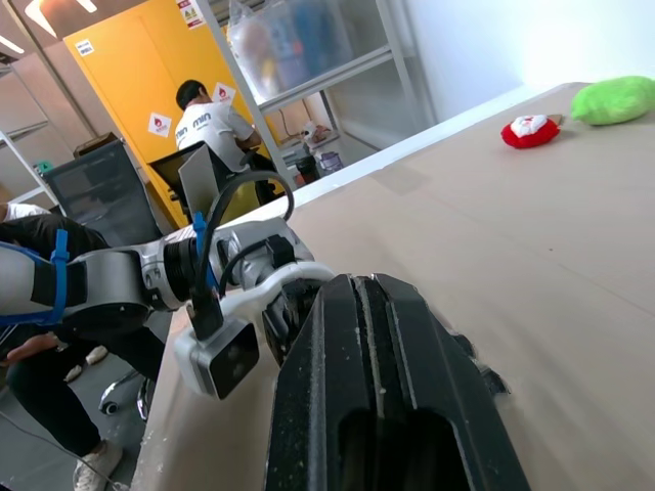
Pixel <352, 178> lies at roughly 77.9 cm from the camera.
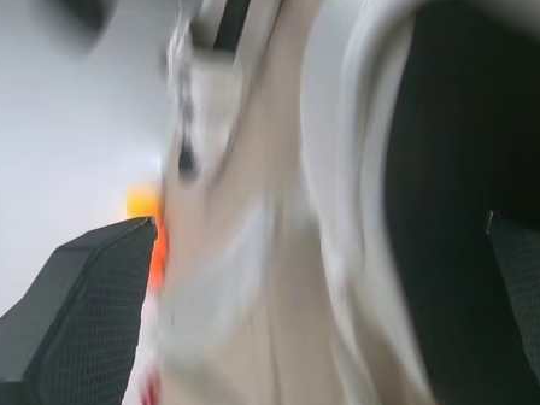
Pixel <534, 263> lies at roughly 7.9 cm from the camera.
